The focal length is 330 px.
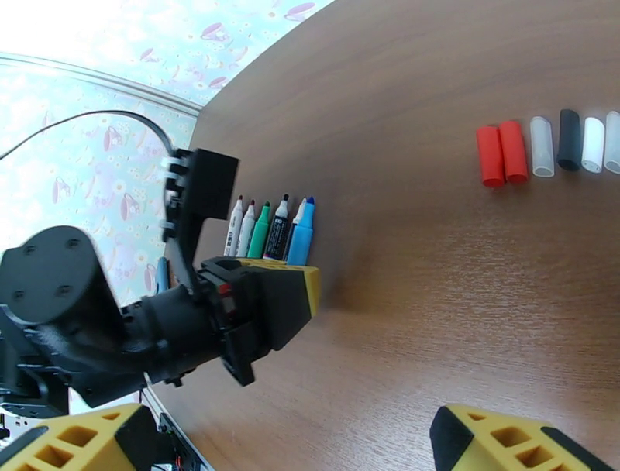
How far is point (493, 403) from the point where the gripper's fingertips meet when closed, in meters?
0.132

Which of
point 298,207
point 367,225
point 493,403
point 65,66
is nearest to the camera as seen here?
point 493,403

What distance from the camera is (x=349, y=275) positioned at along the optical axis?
26.6 cm

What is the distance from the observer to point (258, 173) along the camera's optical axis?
1.393 feet

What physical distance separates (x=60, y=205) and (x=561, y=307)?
2.870 feet

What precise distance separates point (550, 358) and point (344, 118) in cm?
28.0

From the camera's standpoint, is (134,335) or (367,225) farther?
(367,225)

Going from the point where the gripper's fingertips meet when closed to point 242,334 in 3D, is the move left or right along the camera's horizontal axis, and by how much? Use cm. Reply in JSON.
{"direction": "left", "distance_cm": 4.1}

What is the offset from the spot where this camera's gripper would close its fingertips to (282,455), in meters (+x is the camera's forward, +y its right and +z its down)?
(0.192, -0.022, 0.148)

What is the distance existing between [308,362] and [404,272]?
0.120 m

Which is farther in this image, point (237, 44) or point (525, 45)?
point (237, 44)

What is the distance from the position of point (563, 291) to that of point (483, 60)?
7.22 inches

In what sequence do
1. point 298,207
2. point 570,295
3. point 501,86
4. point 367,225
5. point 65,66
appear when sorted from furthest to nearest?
point 65,66 > point 298,207 > point 367,225 > point 501,86 > point 570,295

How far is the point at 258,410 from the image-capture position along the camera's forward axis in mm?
326

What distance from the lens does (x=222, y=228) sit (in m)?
0.481

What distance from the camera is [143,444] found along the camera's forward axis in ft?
0.258

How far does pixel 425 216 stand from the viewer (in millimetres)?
218

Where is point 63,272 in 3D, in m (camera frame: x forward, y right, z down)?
(0.138, -0.128, 0.007)

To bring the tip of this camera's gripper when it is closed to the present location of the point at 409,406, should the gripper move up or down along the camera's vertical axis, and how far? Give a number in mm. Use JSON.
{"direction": "down", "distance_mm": 51}

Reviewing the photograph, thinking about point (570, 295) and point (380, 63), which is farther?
point (380, 63)

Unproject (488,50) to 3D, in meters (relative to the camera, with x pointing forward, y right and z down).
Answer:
(0.183, 0.150, -0.167)

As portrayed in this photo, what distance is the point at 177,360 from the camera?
195 millimetres

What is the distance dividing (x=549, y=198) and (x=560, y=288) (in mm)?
54

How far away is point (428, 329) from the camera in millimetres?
201

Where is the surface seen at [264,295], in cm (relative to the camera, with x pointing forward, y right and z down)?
(21.9, -2.5, 2.5)

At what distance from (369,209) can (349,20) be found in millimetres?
283

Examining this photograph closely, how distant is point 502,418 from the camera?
69mm
